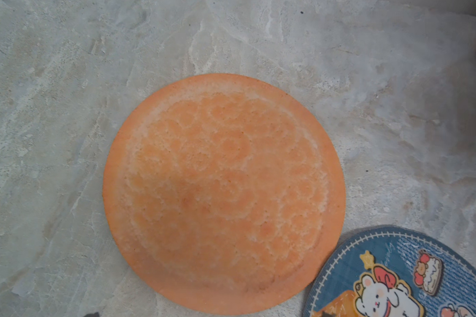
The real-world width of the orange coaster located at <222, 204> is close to 202 millimeters.
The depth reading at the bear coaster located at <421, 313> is 180 millimeters.
